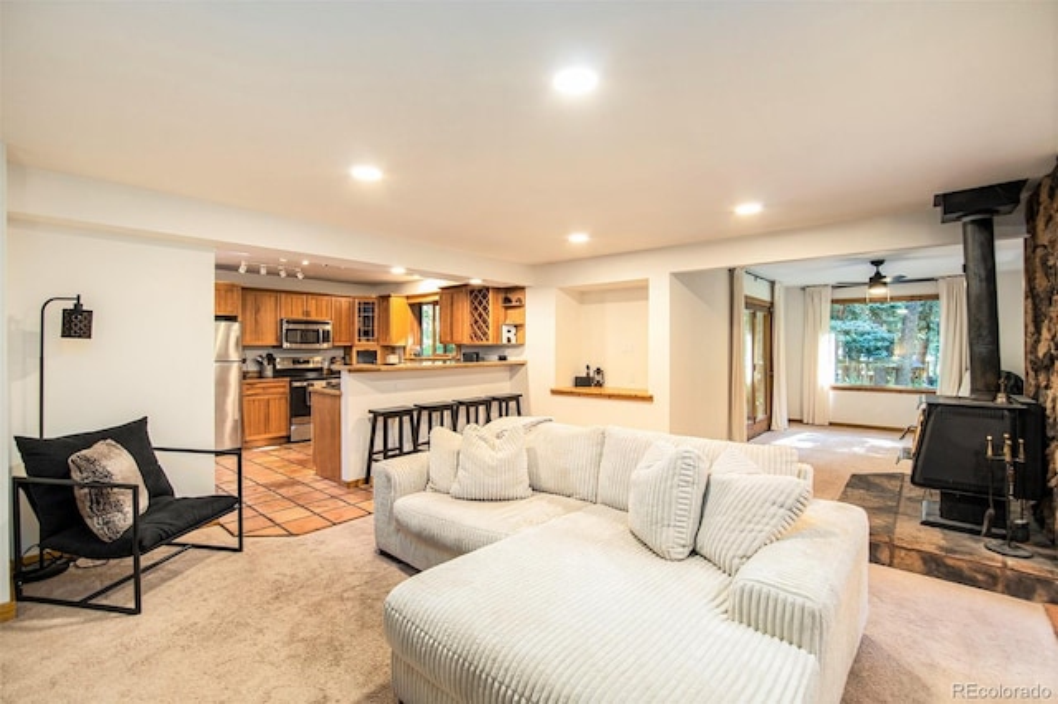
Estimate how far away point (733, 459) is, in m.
2.383
